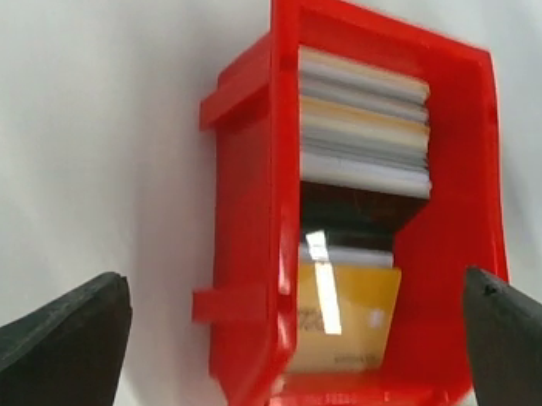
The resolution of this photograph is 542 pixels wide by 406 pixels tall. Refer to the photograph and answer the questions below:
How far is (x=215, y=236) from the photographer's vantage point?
11.15 inches

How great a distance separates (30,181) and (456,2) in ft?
0.97

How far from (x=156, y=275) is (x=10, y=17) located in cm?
12.5

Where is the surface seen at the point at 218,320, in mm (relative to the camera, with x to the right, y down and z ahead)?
(-21, 48, 245)

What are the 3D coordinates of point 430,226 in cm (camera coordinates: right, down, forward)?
(7.8, 1.1, 29.3)

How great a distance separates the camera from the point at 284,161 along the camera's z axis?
22.2 cm

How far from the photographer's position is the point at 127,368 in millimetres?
254

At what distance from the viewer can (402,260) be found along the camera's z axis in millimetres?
303

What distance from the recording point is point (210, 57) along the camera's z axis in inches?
11.77

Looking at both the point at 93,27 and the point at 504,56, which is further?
the point at 504,56

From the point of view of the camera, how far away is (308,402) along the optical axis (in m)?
0.24

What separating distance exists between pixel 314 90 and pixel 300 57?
0.01 m

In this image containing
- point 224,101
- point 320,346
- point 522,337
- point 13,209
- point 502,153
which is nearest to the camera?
point 522,337

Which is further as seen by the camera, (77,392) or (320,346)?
(320,346)

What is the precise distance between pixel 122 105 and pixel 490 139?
17.0 cm

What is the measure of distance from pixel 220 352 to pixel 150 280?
44 mm

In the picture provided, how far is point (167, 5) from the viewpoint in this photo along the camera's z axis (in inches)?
11.52

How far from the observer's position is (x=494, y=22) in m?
0.41

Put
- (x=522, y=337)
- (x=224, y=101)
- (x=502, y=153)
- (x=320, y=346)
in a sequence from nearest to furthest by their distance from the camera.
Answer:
1. (x=522, y=337)
2. (x=224, y=101)
3. (x=320, y=346)
4. (x=502, y=153)

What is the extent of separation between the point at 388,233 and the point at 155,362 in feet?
0.42

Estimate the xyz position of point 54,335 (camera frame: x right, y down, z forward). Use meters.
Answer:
(-0.037, 0.023, 0.104)

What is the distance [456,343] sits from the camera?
0.911 feet

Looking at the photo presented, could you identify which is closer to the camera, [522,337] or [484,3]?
[522,337]
